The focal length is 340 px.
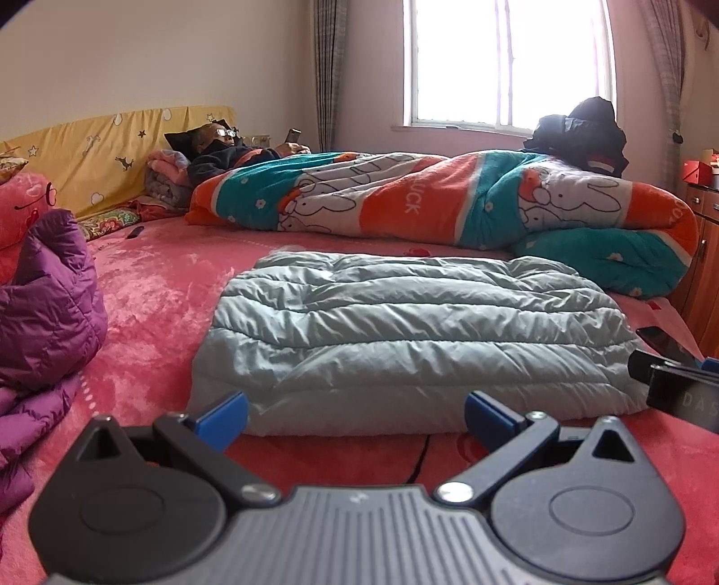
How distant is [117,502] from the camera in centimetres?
4.6

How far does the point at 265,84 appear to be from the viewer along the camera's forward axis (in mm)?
1814

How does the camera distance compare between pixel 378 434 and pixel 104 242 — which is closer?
pixel 378 434

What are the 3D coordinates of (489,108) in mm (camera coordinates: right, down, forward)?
(862, -1344, 1762)

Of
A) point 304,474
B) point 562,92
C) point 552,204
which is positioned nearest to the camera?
point 304,474

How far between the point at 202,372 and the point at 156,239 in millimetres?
784

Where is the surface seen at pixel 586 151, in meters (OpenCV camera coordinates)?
(0.582, -0.414, 0.631)

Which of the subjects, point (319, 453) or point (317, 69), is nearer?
point (319, 453)

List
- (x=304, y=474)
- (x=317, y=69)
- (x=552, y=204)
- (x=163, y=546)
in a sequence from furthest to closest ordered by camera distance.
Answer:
(x=317, y=69) → (x=552, y=204) → (x=304, y=474) → (x=163, y=546)

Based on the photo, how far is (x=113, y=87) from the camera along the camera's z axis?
1002 mm

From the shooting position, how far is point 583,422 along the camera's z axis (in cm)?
21.6

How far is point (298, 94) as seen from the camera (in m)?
2.094

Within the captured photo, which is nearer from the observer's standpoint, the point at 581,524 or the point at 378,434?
the point at 581,524

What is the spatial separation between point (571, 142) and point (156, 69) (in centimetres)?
187.9

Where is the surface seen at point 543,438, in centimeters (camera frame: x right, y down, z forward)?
(5.1, 3.4, 7.7)

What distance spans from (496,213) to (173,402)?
0.655 m

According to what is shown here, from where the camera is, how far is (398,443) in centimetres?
22.9

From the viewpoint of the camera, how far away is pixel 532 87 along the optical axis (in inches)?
60.90

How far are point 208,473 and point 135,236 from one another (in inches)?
42.37

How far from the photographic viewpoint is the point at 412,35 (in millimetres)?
1766

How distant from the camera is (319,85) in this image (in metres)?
2.051

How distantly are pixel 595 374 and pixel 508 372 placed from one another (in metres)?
0.085

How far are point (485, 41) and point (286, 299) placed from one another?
7.943ft
